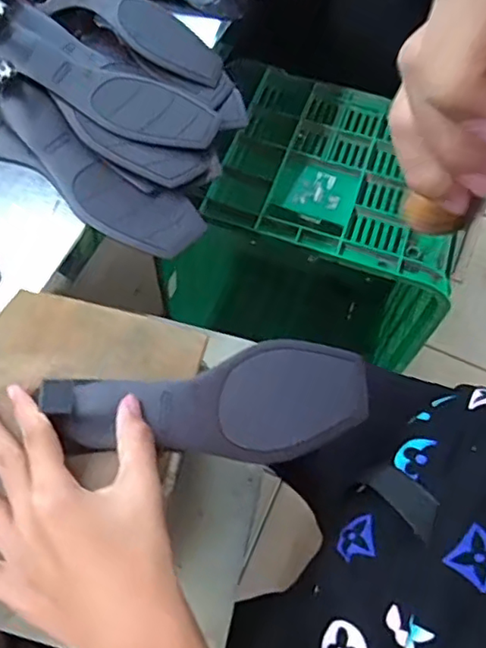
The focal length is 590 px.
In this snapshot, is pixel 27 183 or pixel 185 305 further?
pixel 185 305

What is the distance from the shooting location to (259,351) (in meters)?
0.428

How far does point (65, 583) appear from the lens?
0.325 m

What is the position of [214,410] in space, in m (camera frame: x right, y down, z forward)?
(-0.020, 0.057, 0.402)

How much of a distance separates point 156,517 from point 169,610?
0.154 ft

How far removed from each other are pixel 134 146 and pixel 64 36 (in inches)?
5.17

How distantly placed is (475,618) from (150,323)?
0.269 m

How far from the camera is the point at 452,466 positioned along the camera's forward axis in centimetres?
42.5

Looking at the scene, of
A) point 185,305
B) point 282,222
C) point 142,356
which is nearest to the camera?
point 142,356

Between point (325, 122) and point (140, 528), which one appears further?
point (325, 122)

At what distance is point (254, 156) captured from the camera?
2.640ft

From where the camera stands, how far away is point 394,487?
16.48 inches

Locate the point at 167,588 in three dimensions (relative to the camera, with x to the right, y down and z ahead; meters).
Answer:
(-0.040, 0.138, 0.326)

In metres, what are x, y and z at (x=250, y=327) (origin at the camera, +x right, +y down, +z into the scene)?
(0.015, 0.005, 1.303)

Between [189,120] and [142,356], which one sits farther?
[189,120]

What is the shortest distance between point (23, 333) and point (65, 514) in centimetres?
13.7

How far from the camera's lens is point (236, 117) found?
550 millimetres

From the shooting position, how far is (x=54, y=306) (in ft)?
1.398

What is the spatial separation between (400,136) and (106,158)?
0.363 meters

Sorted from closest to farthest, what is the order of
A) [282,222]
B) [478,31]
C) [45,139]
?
1. [478,31]
2. [45,139]
3. [282,222]

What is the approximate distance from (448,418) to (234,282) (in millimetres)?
804

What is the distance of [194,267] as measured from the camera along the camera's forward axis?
123.1 centimetres

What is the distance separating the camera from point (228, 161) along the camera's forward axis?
31.26 inches
